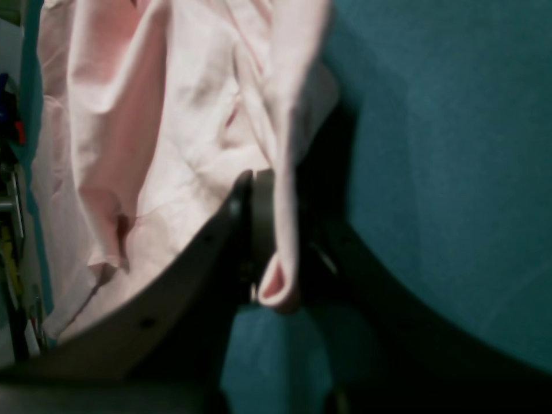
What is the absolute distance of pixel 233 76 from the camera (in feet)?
0.435

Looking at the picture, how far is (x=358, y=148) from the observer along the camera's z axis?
10.7cm

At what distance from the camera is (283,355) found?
0.457 feet

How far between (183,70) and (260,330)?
13.3cm

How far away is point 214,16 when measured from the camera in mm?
139

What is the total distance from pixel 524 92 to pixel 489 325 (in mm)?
60

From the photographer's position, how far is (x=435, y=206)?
0.091 meters

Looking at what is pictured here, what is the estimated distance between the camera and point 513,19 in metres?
0.074

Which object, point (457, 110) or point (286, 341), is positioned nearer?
point (457, 110)

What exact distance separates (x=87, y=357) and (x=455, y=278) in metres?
0.090

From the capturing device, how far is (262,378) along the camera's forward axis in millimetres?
150

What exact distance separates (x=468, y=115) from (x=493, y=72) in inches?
0.44

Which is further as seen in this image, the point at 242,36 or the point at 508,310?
the point at 242,36

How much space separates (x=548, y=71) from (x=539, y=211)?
0.105ft

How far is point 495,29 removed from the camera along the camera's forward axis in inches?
3.04

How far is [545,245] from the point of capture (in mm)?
74

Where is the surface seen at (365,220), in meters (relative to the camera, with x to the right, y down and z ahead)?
(0.030, 0.005, 0.107)

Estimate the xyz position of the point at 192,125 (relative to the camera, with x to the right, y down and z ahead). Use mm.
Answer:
(-42, -41, 158)

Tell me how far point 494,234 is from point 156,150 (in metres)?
0.175

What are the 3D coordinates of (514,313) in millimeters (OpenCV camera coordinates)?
(61, 27, 79)
